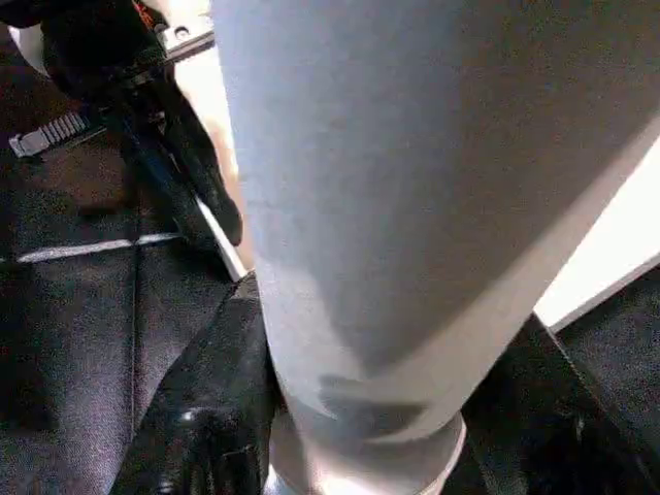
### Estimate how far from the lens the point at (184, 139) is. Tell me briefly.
18.1 cm or so.

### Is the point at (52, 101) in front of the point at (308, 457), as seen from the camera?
no

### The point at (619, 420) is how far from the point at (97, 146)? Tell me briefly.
Around 24.9 cm, point to point.

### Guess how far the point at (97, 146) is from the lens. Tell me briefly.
Roughly 22.3 cm.

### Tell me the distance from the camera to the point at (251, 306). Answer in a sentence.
It's about 8.7 cm away.

